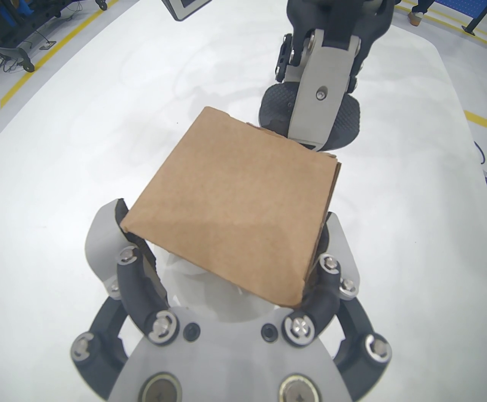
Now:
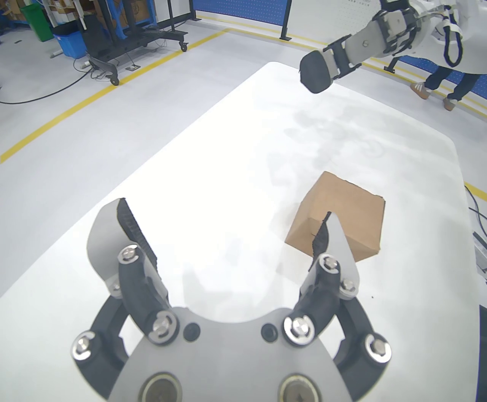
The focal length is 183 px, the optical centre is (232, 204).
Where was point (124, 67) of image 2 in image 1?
[37, 47]
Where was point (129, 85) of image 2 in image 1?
[46, 67]
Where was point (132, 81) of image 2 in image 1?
[50, 61]
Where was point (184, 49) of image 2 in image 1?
[104, 8]
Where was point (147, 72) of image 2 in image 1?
[65, 46]
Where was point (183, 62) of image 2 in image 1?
[106, 23]
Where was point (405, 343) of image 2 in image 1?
[402, 388]
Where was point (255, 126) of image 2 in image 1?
[139, 70]
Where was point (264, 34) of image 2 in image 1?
out of view
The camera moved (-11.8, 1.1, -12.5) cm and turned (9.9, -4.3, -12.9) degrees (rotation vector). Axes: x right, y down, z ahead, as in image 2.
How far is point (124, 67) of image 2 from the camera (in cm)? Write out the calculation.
Match in image 1: (37, 47)
Lens distortion: too large to triangulate
Estimated depth ~ 182.0 cm
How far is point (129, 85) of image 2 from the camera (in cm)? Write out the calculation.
Match in image 1: (46, 67)
Lens distortion: too large to triangulate
Estimated depth ~ 161.8 cm
